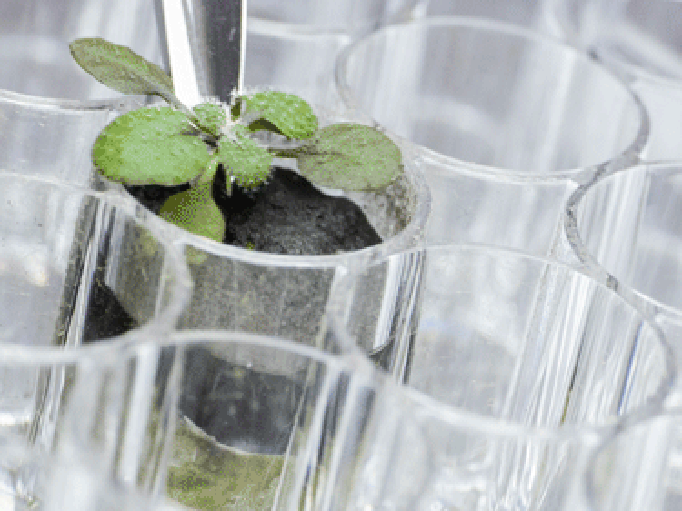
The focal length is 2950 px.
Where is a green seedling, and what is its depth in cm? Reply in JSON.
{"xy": [220, 142], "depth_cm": 10.7}
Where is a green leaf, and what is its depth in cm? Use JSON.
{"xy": [151, 148], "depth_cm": 10.5}
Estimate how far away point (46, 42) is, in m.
0.129
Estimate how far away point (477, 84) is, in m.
0.128
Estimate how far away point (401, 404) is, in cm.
9.6
